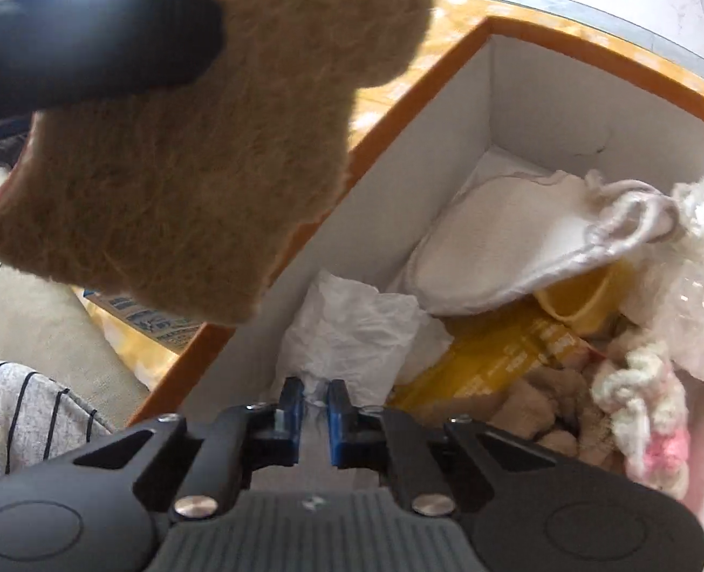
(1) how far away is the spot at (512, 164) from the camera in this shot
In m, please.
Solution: 0.26 m.
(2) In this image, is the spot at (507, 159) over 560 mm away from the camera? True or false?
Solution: False.
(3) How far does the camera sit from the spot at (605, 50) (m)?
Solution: 0.15 m.
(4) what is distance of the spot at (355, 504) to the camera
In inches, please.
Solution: 2 in.
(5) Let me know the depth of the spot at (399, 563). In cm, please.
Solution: 5 cm.
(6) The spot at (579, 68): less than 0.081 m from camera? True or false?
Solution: False.
